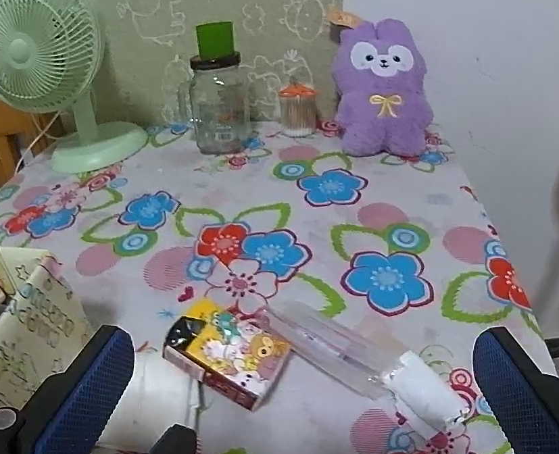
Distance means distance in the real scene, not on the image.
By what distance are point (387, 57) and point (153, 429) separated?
534 millimetres

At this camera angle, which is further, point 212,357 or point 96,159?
point 96,159

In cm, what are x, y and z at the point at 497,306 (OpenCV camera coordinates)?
(18.3, 6.9, 31.3)

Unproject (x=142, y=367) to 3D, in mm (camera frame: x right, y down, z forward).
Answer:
(-94, 96, 263)

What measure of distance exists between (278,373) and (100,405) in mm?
187

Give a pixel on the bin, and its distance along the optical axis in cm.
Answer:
(36, 311), 22.9 cm

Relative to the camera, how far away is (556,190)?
0.709 meters

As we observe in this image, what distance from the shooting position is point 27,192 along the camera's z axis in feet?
1.812

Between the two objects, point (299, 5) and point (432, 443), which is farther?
point (299, 5)

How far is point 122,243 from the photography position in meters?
0.428

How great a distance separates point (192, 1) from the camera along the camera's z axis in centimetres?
60.5

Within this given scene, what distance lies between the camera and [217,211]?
0.468 metres

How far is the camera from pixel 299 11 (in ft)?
1.966

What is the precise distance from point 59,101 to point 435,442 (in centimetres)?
59.4

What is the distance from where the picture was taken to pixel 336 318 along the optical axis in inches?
12.62

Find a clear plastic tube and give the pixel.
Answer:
(345, 351)

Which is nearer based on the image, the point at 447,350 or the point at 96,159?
the point at 447,350

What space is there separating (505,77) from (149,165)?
602 mm

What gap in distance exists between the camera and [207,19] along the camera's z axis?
0.621 meters
